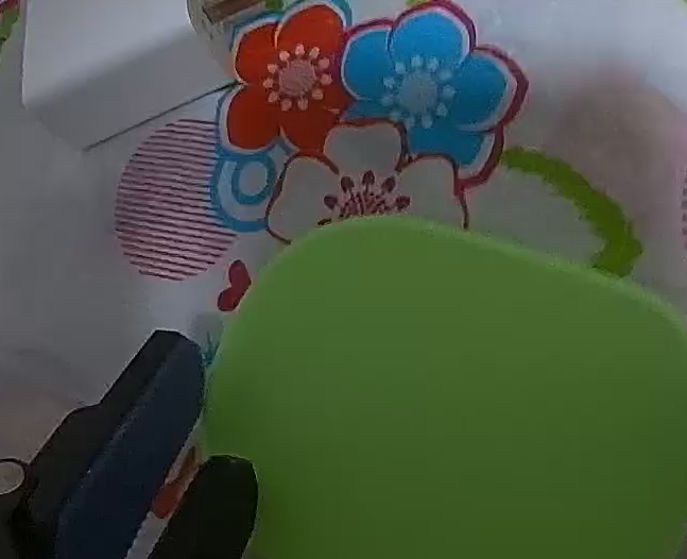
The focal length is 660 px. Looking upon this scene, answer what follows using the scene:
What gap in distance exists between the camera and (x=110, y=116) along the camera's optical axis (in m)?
0.143

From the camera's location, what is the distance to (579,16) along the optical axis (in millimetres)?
130

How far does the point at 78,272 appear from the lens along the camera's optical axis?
14.6cm

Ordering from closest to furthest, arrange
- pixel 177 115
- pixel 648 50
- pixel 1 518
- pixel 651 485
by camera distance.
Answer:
pixel 1 518
pixel 651 485
pixel 648 50
pixel 177 115

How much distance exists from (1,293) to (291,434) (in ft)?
0.281

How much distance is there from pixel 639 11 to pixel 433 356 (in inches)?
3.52

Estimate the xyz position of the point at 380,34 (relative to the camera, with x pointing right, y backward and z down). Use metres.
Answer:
(0.008, -0.141, -0.055)

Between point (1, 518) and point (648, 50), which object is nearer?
point (1, 518)

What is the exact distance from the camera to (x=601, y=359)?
0.107 meters

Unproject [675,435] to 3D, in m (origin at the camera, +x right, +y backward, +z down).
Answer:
(0.055, -0.101, 0.029)

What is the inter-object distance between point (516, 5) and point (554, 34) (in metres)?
0.012

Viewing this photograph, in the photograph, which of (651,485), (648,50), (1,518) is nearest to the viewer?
(1,518)

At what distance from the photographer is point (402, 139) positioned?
133mm

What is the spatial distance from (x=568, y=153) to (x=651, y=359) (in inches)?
1.78

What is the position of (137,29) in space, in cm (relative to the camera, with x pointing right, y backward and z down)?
(-4.5, -12.7, -5.0)

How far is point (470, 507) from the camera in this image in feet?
0.352

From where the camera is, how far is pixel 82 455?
0.280 ft

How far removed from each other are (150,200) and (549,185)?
0.288 feet

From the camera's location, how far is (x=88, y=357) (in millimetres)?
140

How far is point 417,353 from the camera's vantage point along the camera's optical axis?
0.380 feet

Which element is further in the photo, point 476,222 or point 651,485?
point 476,222

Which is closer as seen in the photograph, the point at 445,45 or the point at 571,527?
the point at 571,527

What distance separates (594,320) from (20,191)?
14.0cm
